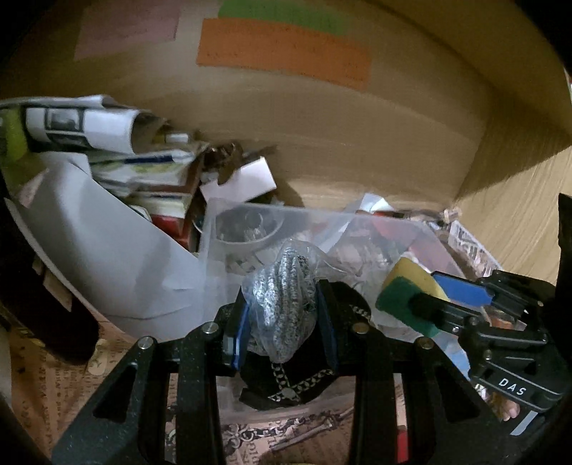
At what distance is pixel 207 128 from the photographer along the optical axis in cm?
23.0

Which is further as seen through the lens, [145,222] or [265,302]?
[145,222]

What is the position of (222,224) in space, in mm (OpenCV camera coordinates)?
(-60, -7, 203)

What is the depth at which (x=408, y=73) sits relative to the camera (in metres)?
0.211

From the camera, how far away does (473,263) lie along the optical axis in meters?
0.320

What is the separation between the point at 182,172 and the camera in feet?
0.489

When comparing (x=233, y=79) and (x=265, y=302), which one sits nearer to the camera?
(x=265, y=302)

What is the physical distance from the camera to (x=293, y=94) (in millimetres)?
224

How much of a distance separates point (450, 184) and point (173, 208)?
493 mm

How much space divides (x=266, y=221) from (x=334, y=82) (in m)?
0.188

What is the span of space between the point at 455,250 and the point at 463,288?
0.291 metres

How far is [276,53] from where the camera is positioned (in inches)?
7.27

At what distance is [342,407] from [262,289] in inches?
5.18

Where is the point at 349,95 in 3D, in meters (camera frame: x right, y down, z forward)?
(0.081, -0.172, 0.233)

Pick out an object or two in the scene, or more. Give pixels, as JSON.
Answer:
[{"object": "clear plastic bin", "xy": [229, 229]}, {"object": "clear plastic wrap", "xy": [282, 297]}]

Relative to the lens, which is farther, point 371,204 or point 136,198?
point 371,204

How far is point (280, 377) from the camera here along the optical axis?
11.9cm

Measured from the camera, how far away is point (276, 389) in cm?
11.5
